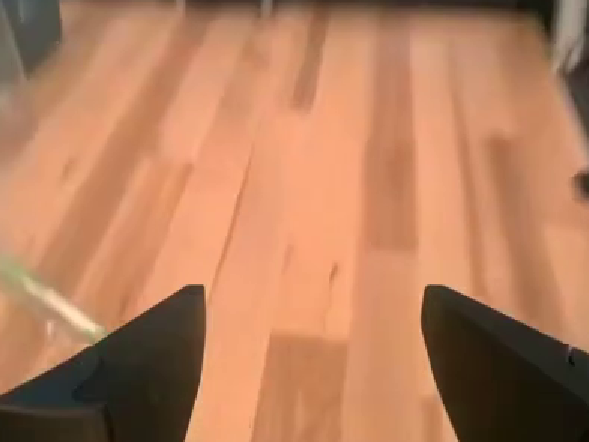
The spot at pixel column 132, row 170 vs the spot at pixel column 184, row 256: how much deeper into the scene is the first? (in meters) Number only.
0.060
